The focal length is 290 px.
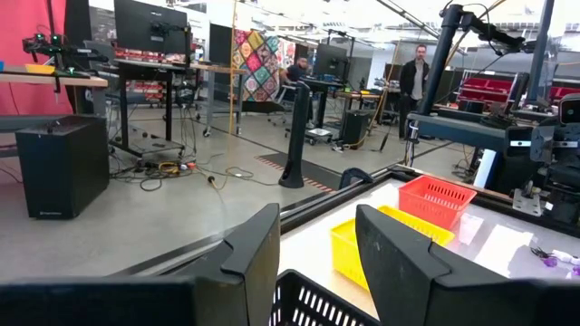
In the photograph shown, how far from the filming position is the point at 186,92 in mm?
4404

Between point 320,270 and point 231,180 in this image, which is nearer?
point 320,270

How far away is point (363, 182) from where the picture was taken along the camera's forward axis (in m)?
0.706

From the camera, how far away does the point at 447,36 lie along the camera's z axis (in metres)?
1.052

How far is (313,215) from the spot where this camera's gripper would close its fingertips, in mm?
423

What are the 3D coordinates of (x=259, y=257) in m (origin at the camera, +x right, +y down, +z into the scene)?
(-0.008, 0.022, 0.069)

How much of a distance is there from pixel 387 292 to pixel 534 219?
73.6 cm

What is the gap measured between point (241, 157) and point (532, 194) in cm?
311.1

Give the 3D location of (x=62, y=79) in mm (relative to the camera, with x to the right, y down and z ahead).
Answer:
(-1599, -604, 2017)

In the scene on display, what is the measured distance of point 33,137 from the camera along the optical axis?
66.45 inches

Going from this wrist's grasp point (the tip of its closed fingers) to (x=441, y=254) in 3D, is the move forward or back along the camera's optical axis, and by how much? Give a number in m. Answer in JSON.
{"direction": "back", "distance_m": 0.041}

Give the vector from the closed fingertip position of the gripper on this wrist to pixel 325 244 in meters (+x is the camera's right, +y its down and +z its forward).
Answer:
(0.040, 0.099, 0.330)

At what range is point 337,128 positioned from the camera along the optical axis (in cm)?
518.3

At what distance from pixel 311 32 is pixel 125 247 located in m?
4.865

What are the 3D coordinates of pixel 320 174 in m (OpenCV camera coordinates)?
(0.318, 0.093, 3.363)

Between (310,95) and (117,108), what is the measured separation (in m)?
2.168

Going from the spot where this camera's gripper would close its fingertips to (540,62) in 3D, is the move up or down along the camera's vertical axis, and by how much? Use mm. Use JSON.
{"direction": "up", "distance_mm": 332}

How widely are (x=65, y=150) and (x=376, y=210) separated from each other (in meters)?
2.167

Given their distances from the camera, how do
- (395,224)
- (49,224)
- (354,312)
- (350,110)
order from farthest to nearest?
(350,110)
(49,224)
(354,312)
(395,224)

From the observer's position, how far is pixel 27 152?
5.612 ft

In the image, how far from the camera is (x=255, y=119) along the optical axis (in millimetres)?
5815

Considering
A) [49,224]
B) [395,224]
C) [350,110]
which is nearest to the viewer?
[395,224]

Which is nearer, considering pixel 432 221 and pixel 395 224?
pixel 395 224

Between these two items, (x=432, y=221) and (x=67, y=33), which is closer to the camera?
(x=432, y=221)

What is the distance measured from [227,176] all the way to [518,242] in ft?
8.733

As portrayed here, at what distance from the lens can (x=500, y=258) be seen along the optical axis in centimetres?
46.2

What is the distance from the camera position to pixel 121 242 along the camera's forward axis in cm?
175.8
